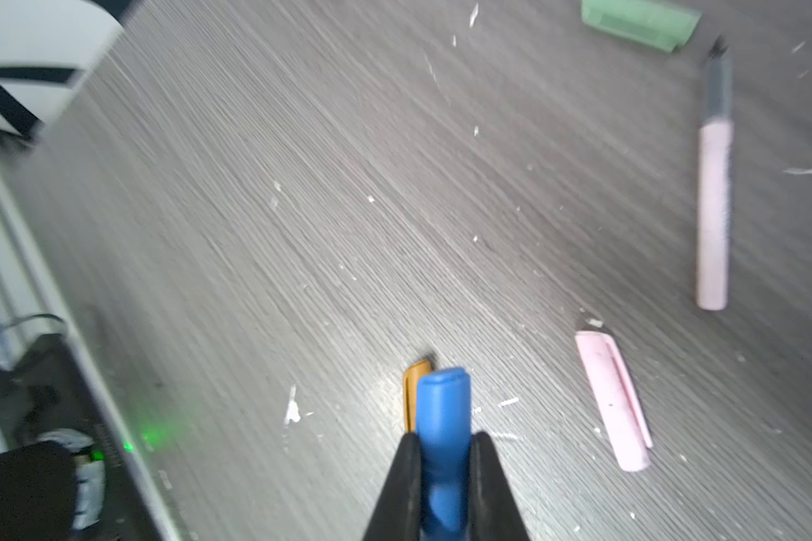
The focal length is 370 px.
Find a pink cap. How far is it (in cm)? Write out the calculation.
Location: (616, 401)
Edge pixels: (595, 401), (634, 388)
Size in pixels = sqrt((634 - 595)**2 + (401 - 388)**2) = 41 px
Real size ~ 2.0 cm
Distance from the camera = focal length * real size / size in pixels = 370 * 2.0 / 41 = 18.0 cm
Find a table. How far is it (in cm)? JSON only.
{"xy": [339, 133], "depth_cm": 24.1}
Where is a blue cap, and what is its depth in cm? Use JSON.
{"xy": [445, 401], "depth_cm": 8.4}
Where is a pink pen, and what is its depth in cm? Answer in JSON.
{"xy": [714, 212], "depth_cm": 17.0}
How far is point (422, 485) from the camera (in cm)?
8.1
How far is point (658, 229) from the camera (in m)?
0.18
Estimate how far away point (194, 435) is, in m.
0.24
